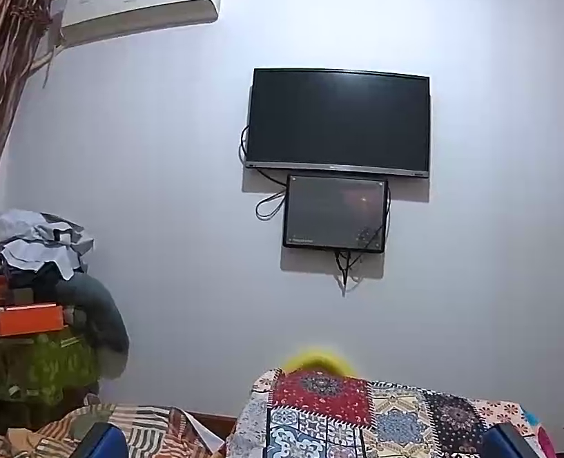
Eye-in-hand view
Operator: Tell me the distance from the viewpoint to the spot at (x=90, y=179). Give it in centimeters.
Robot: 186 cm
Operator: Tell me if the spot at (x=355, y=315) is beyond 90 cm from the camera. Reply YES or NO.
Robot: YES
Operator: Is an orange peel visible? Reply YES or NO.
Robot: NO
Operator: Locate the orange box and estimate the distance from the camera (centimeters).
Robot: (x=27, y=317), 136 cm
